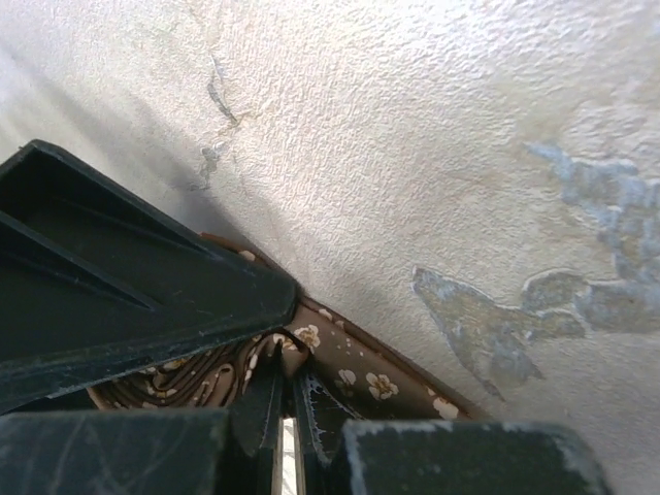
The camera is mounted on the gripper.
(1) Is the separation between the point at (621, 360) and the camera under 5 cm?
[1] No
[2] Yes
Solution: [1]
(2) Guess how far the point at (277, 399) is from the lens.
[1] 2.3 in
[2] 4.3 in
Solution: [2]
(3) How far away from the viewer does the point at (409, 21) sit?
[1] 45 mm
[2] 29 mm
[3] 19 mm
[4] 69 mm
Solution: [4]
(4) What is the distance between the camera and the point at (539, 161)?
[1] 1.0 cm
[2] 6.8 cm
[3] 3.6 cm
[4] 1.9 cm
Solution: [2]
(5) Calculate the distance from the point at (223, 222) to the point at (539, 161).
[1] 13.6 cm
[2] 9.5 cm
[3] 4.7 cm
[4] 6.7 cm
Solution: [2]
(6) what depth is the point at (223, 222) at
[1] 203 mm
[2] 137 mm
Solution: [2]
